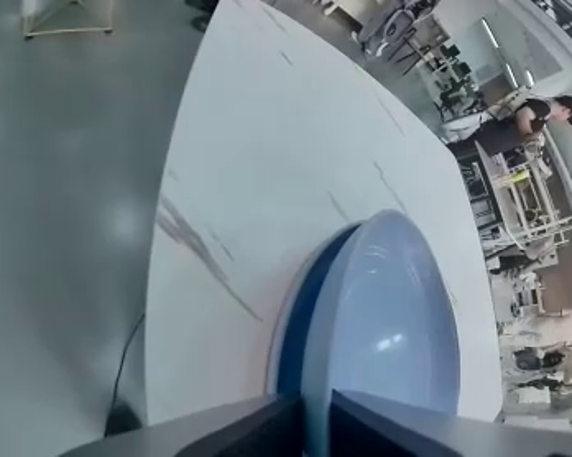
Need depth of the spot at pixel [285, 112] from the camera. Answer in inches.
10.2 in.
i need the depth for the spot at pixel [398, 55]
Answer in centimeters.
360.4 cm.
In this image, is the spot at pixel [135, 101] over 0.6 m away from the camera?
Yes.
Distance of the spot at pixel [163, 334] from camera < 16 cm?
Yes.
